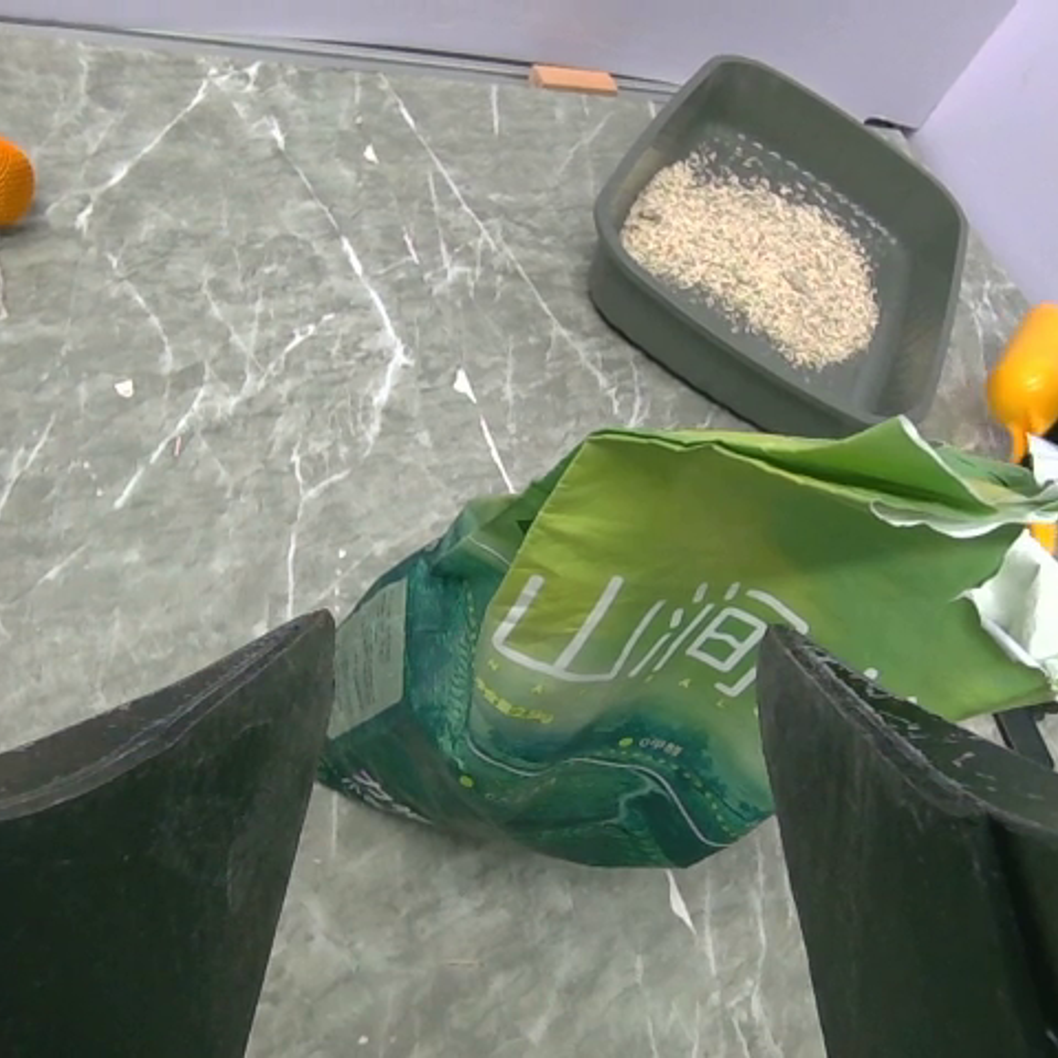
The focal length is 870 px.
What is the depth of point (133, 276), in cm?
45.7
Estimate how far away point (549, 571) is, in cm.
21.3
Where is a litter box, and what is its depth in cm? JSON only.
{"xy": [741, 111], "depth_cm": 73.6}
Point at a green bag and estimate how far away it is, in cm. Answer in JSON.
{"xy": [545, 673], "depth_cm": 23.8}
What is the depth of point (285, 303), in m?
0.485
